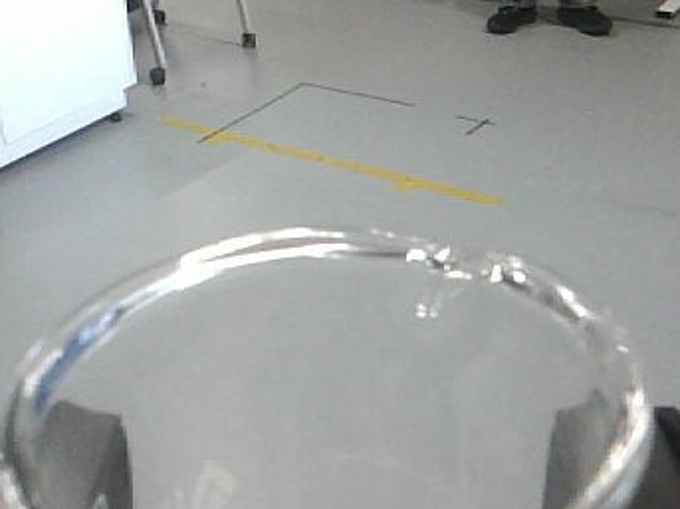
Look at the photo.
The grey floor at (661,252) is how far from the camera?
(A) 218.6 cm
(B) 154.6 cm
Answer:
A
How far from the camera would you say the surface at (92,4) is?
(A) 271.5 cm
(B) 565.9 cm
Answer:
A
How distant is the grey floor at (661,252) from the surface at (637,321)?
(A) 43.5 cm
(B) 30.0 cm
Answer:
B
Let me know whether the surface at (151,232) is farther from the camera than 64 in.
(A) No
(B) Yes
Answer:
B
